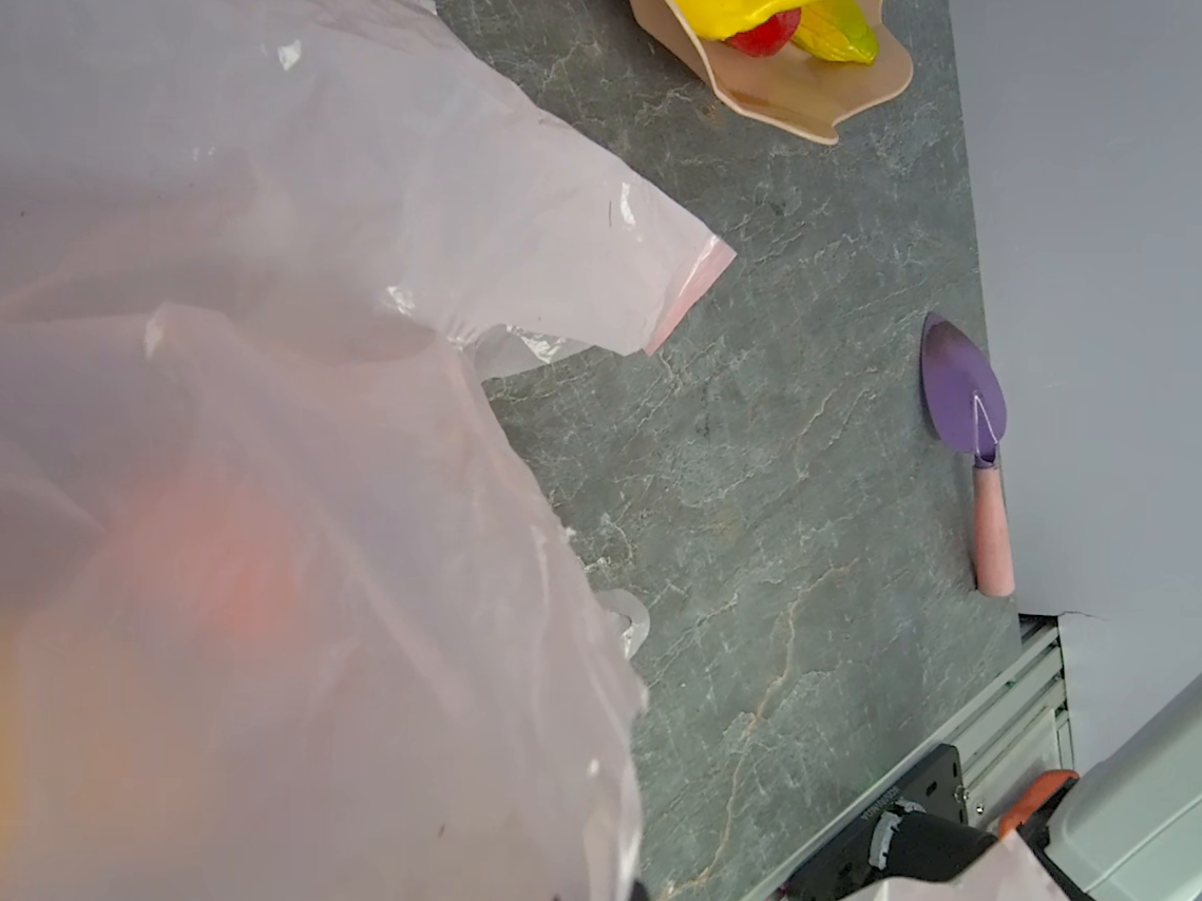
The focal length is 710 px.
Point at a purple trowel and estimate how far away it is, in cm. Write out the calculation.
Pixel: (962, 389)
Endpoints: (941, 317), (1013, 574)
Apparent span = √((1013 − 941)² + (574 − 317)²) = 267 px
Actual span ≈ 19.7 cm
Depth = focal length × actual span / apparent span = 710 × 19.7 / 267 = 52.4 cm
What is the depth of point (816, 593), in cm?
44.3
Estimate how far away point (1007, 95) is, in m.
0.56
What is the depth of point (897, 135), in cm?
51.4
